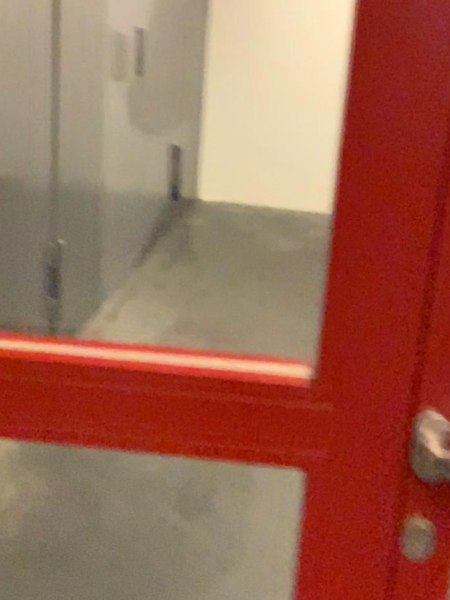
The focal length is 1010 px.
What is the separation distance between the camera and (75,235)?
3696mm

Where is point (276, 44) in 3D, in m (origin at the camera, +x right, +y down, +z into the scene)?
(0.10, -0.50, 1.96)

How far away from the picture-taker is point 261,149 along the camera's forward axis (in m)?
2.02

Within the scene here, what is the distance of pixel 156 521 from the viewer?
2.70m

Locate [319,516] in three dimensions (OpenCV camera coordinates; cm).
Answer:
(9, 22, 103)

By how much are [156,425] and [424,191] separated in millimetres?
347

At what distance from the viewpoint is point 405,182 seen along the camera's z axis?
0.89m

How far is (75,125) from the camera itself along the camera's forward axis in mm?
3526

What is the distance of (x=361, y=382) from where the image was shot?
965mm

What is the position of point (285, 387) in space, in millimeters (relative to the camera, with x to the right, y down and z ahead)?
(58, 84, 990)

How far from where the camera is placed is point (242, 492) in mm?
2860

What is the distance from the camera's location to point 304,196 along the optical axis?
200cm

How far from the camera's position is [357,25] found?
34.0 inches
